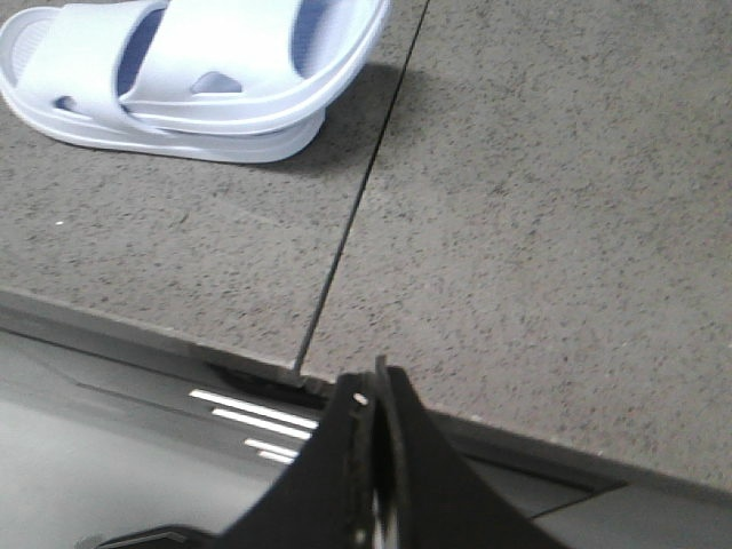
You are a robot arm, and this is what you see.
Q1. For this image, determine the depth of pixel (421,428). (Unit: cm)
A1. 8.9 centimeters

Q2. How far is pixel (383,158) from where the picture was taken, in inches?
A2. 14.6 inches

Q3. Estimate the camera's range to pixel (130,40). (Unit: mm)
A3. 352 millimeters

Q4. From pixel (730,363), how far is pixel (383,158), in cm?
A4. 22.8 centimeters

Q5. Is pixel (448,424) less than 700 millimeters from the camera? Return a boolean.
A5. True

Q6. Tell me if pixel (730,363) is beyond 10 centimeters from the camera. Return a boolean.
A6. True

